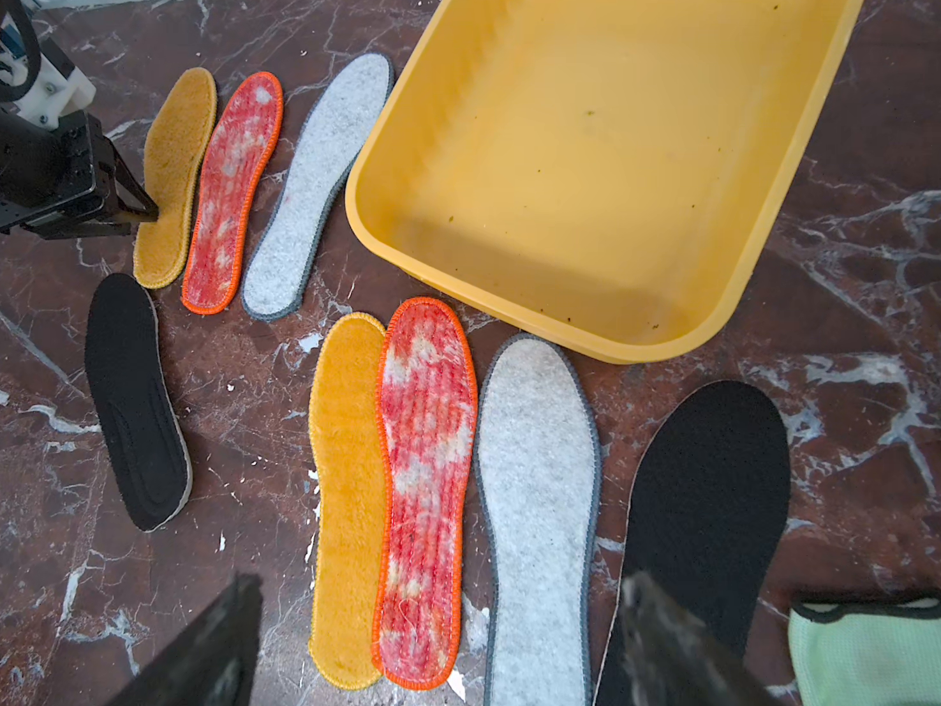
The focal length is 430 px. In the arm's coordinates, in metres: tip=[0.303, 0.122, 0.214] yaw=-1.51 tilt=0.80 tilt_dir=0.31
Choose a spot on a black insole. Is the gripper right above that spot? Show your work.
Black insole: pixel (710, 493)
Where the gripper would land: (514, 530)
Error right in the picture ≈ 0.118 m
Error up in the picture ≈ 0.023 m
Picture right, in the arm's axes = (cos(yaw), sin(yaw)) = (cos(-1.51), sin(-1.51)) = (0.061, -0.998)
Picture up, in the arm's axes = (-sin(yaw), cos(yaw)) = (0.998, 0.061)
Move = error right · picture right + error up · picture up = 0.118 · (0.061, -0.998) + 0.023 · (0.998, 0.061) = (0.030, -0.116) m
Target = tip + move = (0.303, 0.122) + (0.030, -0.116) = (0.333, 0.006) m
Distance to move = √(0.030² + (-0.116)²) = 0.120 m
Lined up (within 0.02 m)? 0.120 ≥ 0.02, so no
